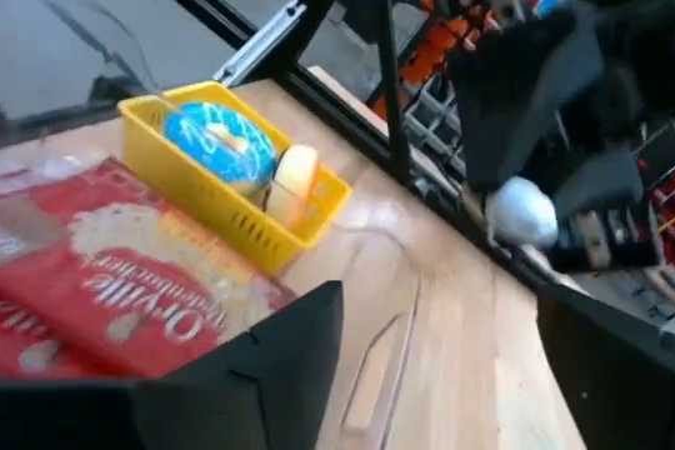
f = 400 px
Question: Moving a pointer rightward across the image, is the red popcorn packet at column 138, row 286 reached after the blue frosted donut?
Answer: no

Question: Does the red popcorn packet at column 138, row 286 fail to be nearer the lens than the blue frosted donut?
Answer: no

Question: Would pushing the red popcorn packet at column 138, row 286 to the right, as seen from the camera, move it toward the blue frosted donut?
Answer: yes

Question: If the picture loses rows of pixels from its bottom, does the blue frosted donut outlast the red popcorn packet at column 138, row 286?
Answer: yes

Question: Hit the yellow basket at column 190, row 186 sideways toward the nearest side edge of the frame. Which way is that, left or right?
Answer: left

